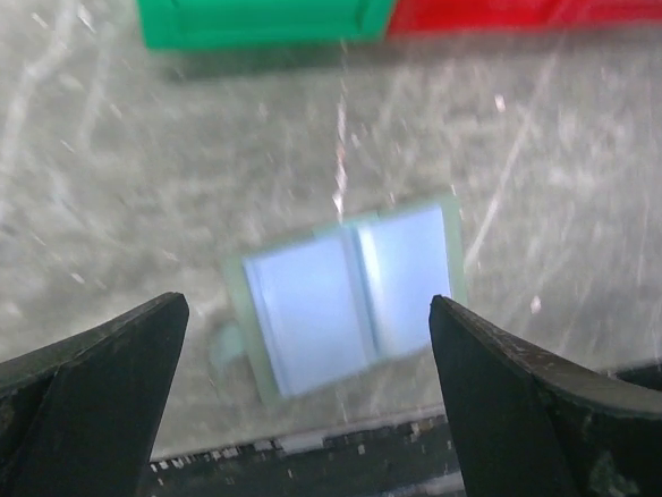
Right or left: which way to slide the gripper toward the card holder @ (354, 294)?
To center on the card holder @ (354, 294), the arm must translate right.
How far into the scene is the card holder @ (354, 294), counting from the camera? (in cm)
The camera is separated from the card holder @ (354, 294) by 28 centimeters.
